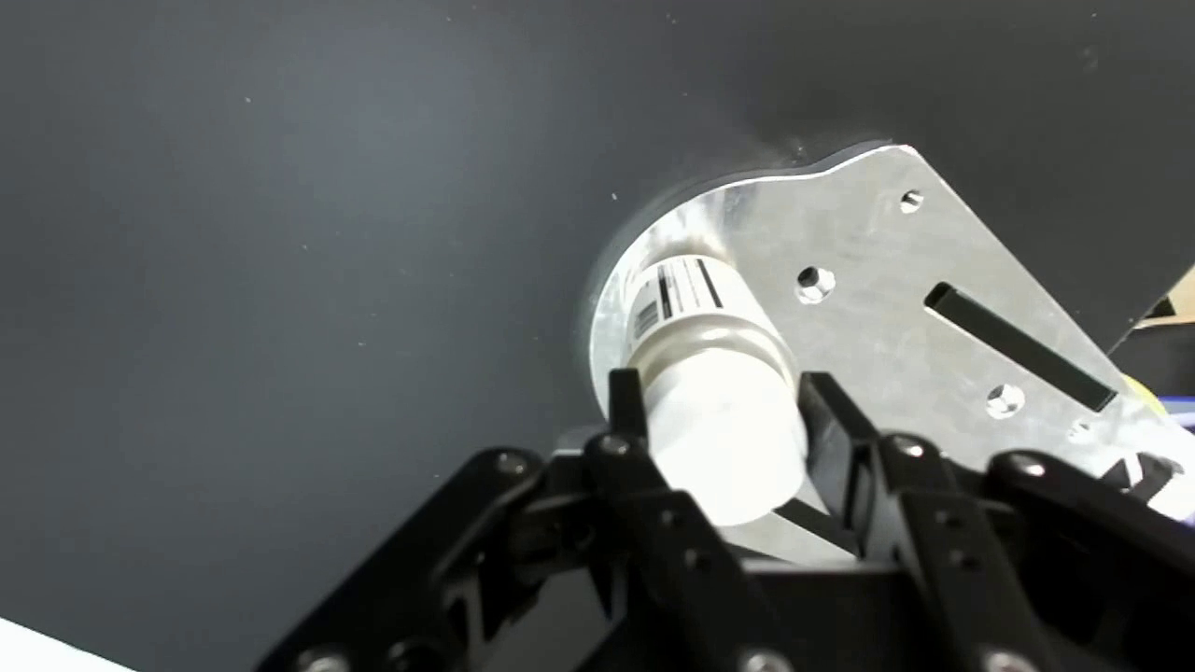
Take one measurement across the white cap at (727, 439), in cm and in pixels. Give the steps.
Actual span ≈ 4.1 cm
Edge pixels: (698, 353), (754, 519)
Span in the image = √((754 − 698)² + (519 − 353)²) = 175 px
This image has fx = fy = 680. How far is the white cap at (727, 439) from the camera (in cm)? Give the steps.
Distance from the camera = focal length × actual span ÷ span in the image = 680 × 4.1 ÷ 175 = 15.9 cm
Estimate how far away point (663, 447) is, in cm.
15.6
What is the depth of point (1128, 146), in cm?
26.9
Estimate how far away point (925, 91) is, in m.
0.263
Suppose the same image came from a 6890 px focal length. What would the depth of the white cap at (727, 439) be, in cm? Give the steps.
Distance from the camera = focal length × actual span ÷ span in the image = 6890 × 4.1 ÷ 175 = 161.4 cm
